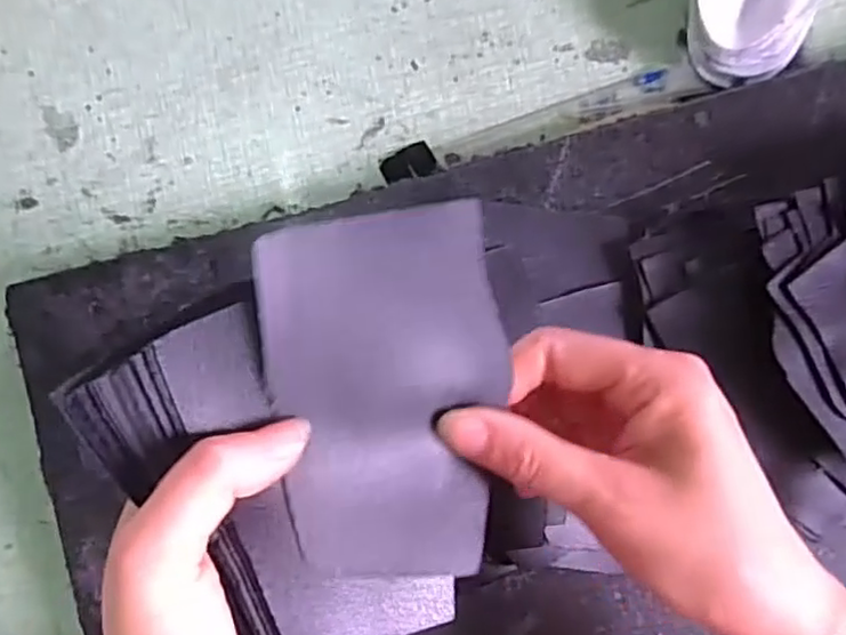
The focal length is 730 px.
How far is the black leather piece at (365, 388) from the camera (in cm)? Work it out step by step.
Edge pixels: (365, 214), (419, 576)
Real span ≈ 11.4 cm
Apparent span = √((419 − 365)² + (576 − 214)²) = 366 px
Depth = focal length × real span / apparent span = 730 × 11.4 / 366 = 22.7 cm
